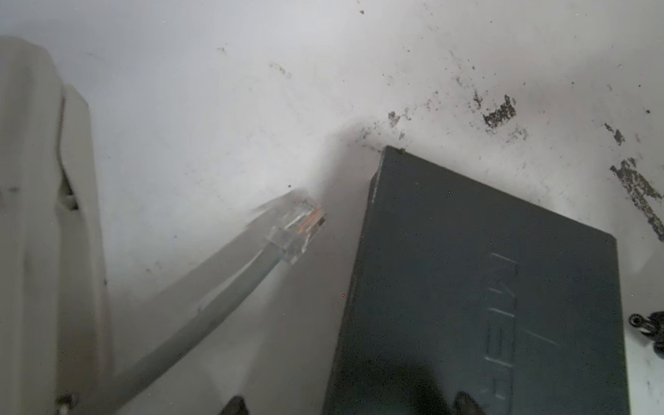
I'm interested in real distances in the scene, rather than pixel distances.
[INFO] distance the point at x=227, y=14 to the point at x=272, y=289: 12 centimetres
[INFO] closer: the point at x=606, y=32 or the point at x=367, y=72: The point at x=367, y=72
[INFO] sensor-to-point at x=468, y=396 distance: 9 centimetres
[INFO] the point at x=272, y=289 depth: 12 centimetres
